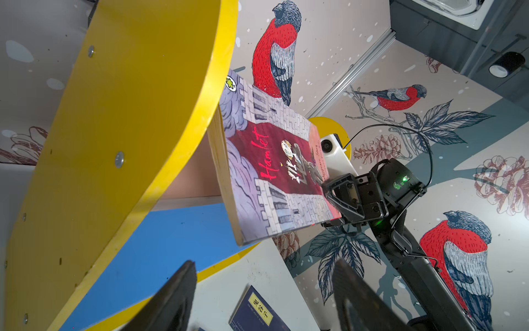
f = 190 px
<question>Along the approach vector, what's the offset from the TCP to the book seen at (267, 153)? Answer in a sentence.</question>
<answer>In the pointing direction, the distance still to close between the jaws and the book seen at (267, 153) is 8.9 centimeters.</answer>
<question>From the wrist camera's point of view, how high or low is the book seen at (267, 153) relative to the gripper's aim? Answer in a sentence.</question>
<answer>To bring the jaws onto the book seen at (267, 153) vertically in the wrist view, the gripper should travel 2.0 centimeters up.</answer>
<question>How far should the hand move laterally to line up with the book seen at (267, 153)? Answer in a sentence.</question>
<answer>The lateral move that lines the hand up with the book seen at (267, 153) is 0.5 centimeters right.</answer>
